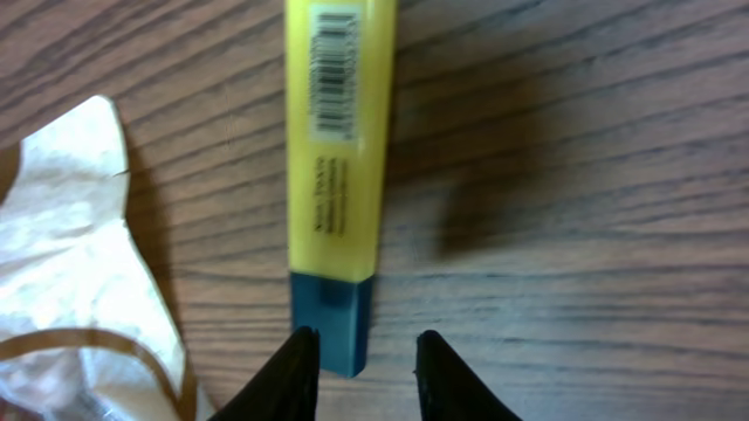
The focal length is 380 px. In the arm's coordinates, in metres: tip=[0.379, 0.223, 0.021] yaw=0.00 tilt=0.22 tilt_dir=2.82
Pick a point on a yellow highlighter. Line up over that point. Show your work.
Yellow highlighter: at (339, 29)
Where the gripper would land: (389, 289)
Error right in the picture ≈ -0.011 m
Error up in the picture ≈ 0.074 m
Picture right, in the arm's axes = (cos(yaw), sin(yaw)) = (cos(0.00), sin(0.00)) = (1.000, 0.000)
Picture up, in the arm's axes = (-sin(yaw), cos(yaw)) = (0.000, 1.000)
Move = error right · picture right + error up · picture up = -0.011 · (1.000, 0.000) + 0.074 · (0.000, 1.000) = (-0.011, 0.074) m
New position = tip + move = (0.379, 0.223) + (-0.011, 0.074) = (0.368, 0.297) m
Distance to move = √((-0.011)² + 0.074²) = 0.075 m
Lined up before the move (within 0.02 m)? 0.075 ≥ 0.02, so no
